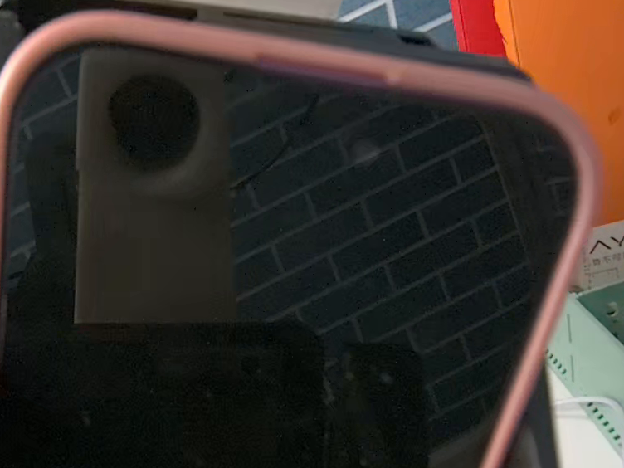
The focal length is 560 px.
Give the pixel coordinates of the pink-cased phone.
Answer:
[240,374]

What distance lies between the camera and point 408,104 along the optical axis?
0.072 meters

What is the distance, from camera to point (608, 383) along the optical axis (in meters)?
0.422

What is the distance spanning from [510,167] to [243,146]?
0.100 feet

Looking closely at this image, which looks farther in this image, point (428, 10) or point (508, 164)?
point (428, 10)

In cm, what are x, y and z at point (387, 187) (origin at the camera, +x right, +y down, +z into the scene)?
(0.8, -0.5, 7.4)

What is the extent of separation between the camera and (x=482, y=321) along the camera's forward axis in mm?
80

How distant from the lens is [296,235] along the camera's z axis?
7.2cm

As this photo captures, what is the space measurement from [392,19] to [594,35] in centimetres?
23.2

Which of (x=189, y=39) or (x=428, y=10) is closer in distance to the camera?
(x=189, y=39)

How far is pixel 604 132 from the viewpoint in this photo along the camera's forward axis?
1.563 ft

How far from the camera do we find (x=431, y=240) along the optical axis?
0.076 meters

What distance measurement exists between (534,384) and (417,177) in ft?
0.101

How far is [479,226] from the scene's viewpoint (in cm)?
7.7

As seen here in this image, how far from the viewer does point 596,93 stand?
47.0 cm

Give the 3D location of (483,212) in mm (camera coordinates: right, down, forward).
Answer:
(19, -2, 77)

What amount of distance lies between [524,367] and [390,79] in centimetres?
3.9
